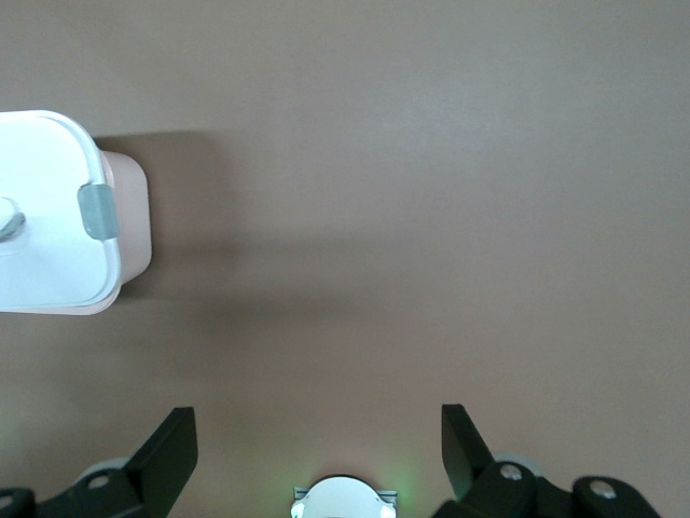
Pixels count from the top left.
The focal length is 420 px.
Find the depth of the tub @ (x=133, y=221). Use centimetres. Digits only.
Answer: 59.2
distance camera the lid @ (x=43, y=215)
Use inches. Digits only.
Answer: 20.0
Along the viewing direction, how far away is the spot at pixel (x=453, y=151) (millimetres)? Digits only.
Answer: 613
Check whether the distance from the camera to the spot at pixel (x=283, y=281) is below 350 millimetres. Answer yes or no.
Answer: No.
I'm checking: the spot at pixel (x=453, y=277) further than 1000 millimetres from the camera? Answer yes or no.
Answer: No.
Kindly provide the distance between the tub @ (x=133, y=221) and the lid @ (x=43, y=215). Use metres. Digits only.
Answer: 0.108
